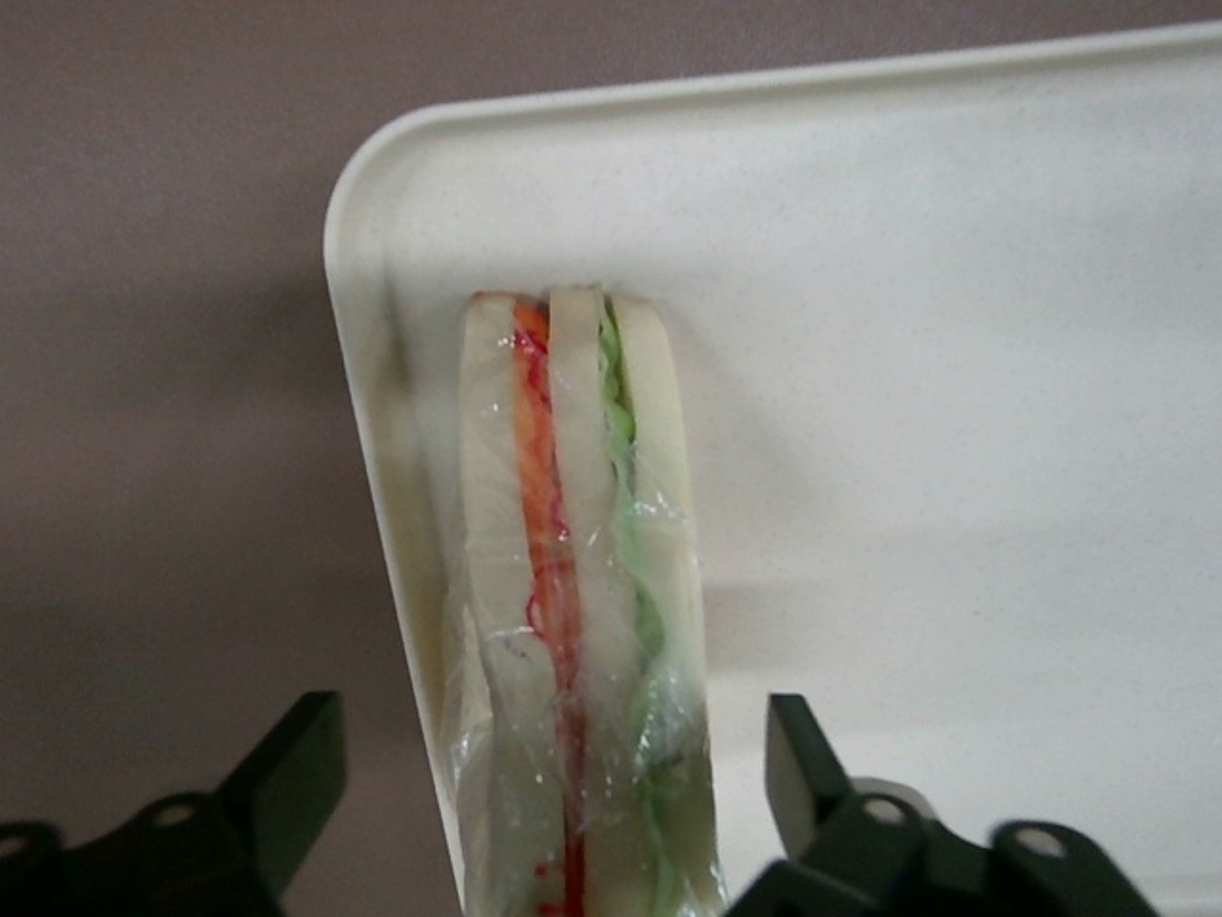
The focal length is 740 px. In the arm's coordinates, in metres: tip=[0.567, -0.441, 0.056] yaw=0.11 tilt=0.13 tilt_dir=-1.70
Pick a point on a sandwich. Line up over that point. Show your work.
Sandwich: pixel (573, 612)
Going straight down, the gripper lands at: (561, 705)
Offset right in the image: about 0.004 m
Offset up in the image: about 0.029 m
Image right, in the arm's axes = (cos(yaw), sin(yaw)) = (cos(0.11), sin(0.11)) = (0.994, 0.110)
Image up, in the arm's axes = (-sin(yaw), cos(yaw)) = (-0.110, 0.994)
Move = offset right * image right + offset up * image up = 0.004 * (0.994, 0.110) + 0.029 * (-0.110, 0.994) = (0.001, 0.029) m
Goal = tip + move = (0.567, -0.441) + (0.001, 0.029) = (0.568, -0.412) m
Distance to move = sqrt(0.001^2 + 0.029^2) = 0.029 m
Lined up to begin with (within 0.02 m)? 0.029 >= 0.02, so no
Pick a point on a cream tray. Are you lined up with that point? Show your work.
Cream tray: pixel (953, 383)
Going straight down, the gripper lands at: (561, 705)
Offset right in the image: about 0.100 m
Offset up in the image: about 0.062 m
Image right, in the arm's axes = (cos(yaw), sin(yaw)) = (cos(0.11), sin(0.11)) = (0.994, 0.110)
Image up, in the arm's axes = (-sin(yaw), cos(yaw)) = (-0.110, 0.994)
Move = offset right * image right + offset up * image up = 0.100 * (0.994, 0.110) + 0.062 * (-0.110, 0.994) = (0.093, 0.073) m
Goal = tip + move = (0.567, -0.441) + (0.093, 0.073) = (0.660, -0.368) m
Distance to move = sqrt(0.093^2 + 0.073^2) = 0.118 m
Lined up (within 0.02 m)? 0.118 >= 0.02, so no
